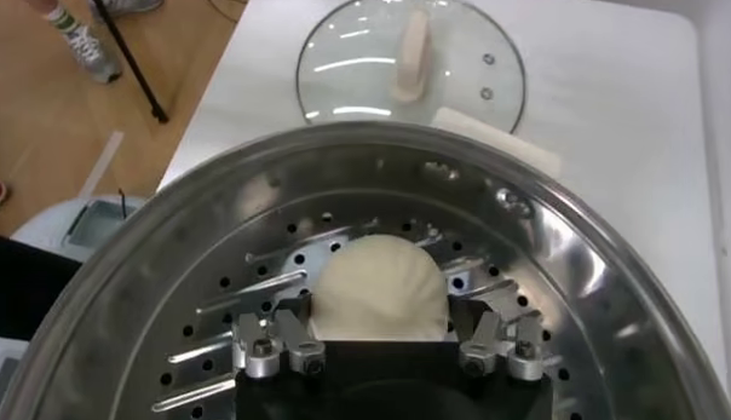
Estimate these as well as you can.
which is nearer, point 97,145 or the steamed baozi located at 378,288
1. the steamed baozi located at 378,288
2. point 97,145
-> 1
